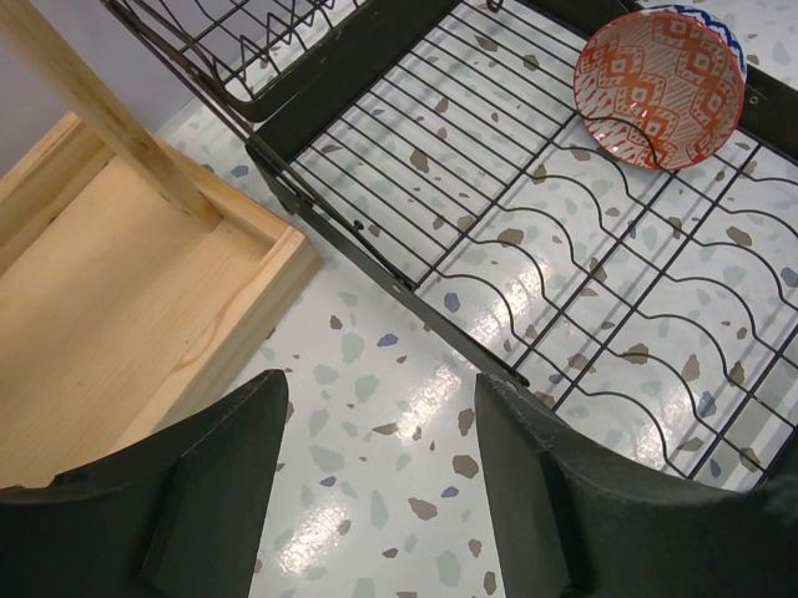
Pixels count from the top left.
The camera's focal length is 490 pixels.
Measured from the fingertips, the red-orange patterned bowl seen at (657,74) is 0.330 m away.
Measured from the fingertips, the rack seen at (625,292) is 0.281 m away.
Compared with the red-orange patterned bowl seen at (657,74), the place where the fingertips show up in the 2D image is lower.
